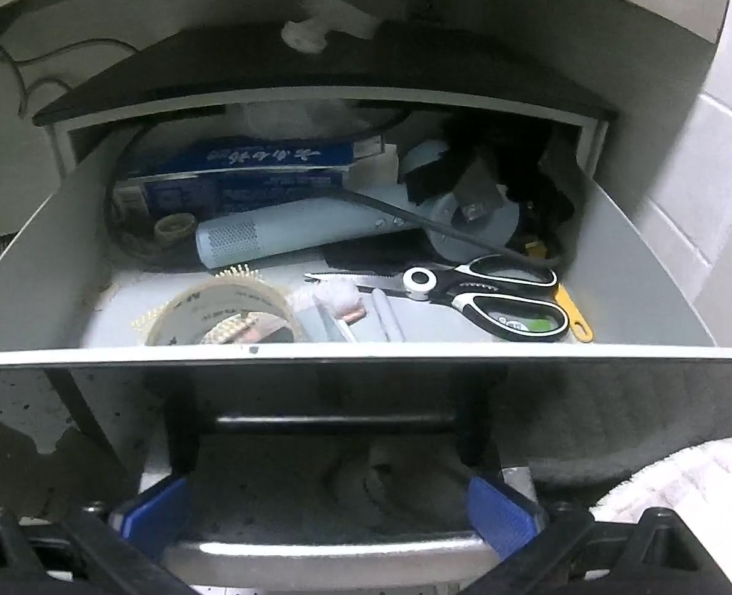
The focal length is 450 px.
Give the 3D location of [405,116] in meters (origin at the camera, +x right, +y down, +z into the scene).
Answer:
(0.036, -0.162, 0.385)

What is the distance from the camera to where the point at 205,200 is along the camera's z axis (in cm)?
38.8

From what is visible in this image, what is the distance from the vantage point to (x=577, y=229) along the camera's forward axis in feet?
1.143

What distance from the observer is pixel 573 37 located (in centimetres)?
39.0

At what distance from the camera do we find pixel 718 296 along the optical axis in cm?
24.2

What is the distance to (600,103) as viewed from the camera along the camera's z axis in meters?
0.343

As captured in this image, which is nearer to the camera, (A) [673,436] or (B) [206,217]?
(A) [673,436]

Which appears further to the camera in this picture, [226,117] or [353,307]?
[226,117]

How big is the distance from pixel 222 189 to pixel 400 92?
0.173 m

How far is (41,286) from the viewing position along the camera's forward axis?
264 mm

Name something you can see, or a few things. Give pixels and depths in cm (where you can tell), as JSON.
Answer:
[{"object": "metal drawer handle", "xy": [326, 548]}, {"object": "tape roll", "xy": [223, 315]}, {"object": "pale blue cylinder", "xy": [271, 232], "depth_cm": 35.1}, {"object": "blue box", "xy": [242, 169], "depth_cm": 37.2}, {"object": "tiled wall", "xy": [729, 113]}]

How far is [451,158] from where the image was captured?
355mm

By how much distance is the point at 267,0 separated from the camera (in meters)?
0.610

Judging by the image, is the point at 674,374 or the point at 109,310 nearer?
the point at 674,374

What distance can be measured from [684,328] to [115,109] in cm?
41.2

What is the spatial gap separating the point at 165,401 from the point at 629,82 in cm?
41.4

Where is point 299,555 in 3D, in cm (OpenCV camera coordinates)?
(-1.9, 7.6, 11.9)

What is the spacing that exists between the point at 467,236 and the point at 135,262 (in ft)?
0.906
